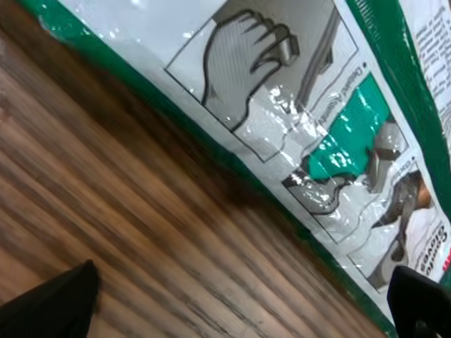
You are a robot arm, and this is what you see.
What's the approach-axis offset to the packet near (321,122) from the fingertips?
24 mm
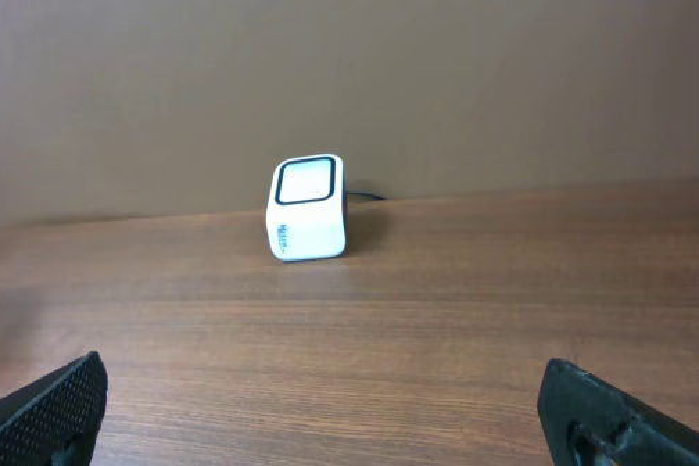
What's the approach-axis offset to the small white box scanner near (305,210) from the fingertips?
392 mm
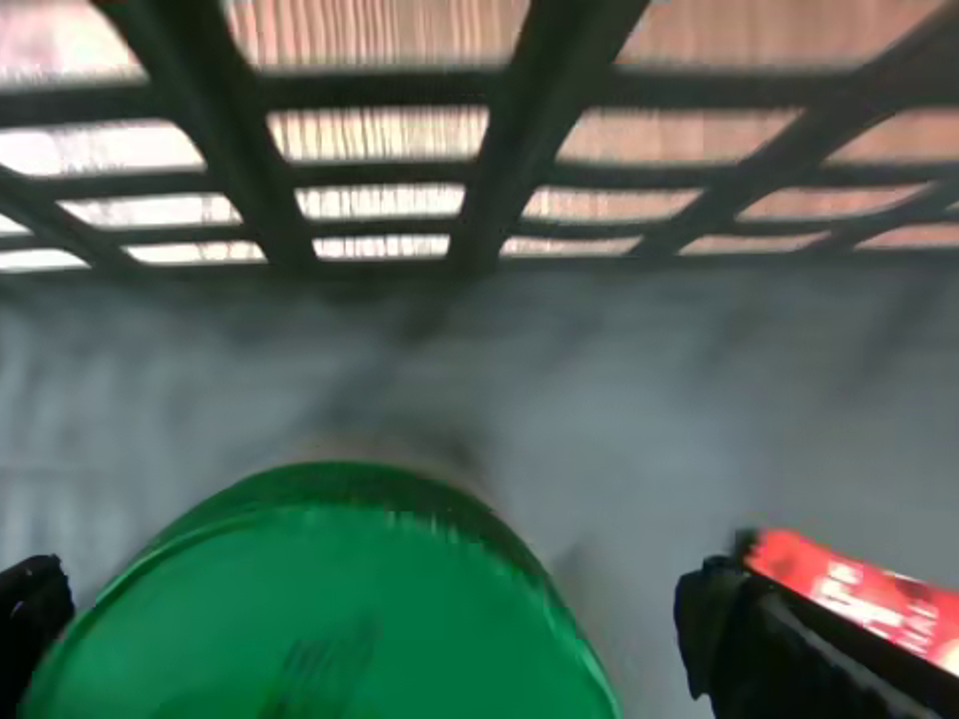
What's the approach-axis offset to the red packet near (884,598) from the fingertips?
31 mm
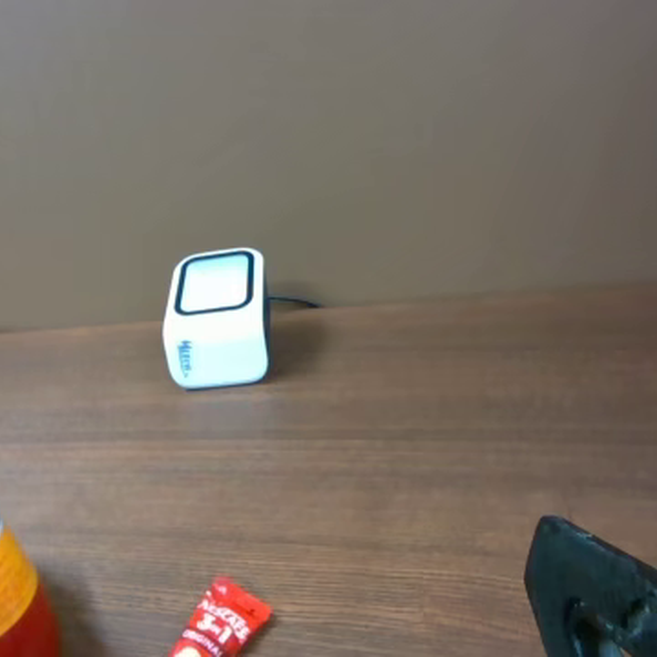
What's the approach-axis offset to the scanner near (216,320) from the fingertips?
392 mm
